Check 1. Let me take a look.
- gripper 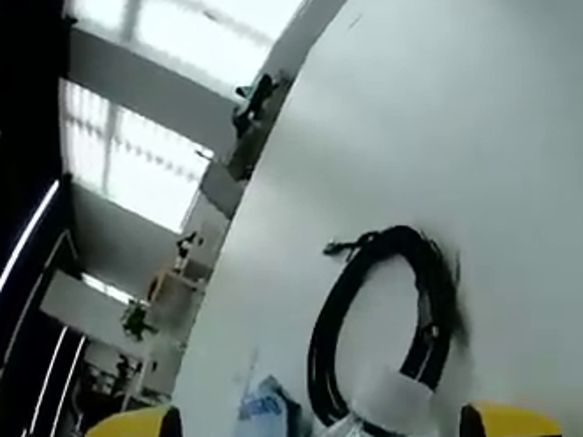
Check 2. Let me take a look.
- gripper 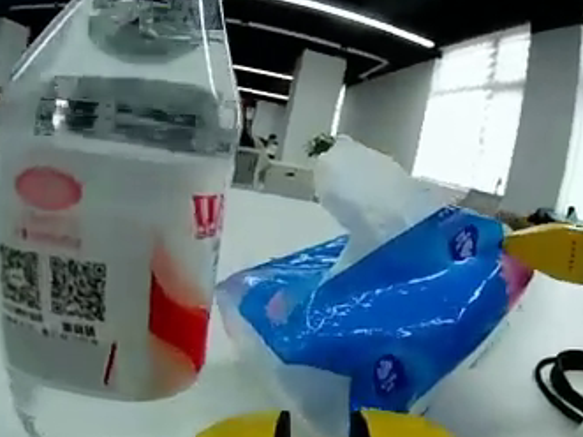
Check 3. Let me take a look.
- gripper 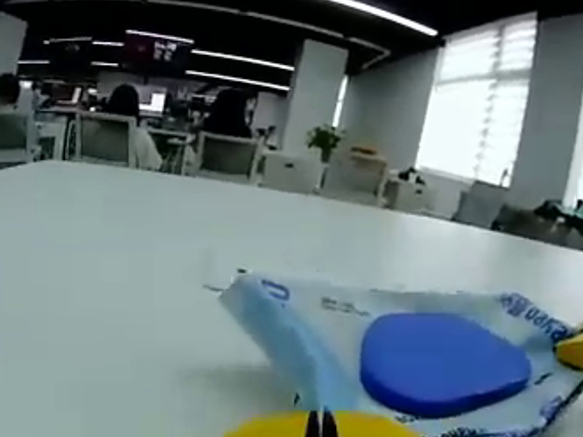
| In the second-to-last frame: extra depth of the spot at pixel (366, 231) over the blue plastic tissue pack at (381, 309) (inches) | 1 |
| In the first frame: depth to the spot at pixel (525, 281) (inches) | 5 |
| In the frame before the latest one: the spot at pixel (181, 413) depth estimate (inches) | 6 |
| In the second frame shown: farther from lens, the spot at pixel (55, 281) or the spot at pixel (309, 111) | spot at pixel (309, 111) |
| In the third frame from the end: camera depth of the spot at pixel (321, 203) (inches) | 18 |
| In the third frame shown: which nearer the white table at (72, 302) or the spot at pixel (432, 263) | white table at (72, 302) |
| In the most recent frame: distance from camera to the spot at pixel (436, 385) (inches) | 6 |
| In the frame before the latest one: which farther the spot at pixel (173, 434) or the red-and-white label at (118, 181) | spot at pixel (173, 434) |
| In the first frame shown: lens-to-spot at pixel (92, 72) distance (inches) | 120 |
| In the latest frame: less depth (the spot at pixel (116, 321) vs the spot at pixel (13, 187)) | spot at pixel (116, 321) |
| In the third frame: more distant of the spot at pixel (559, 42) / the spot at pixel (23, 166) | spot at pixel (559, 42) |
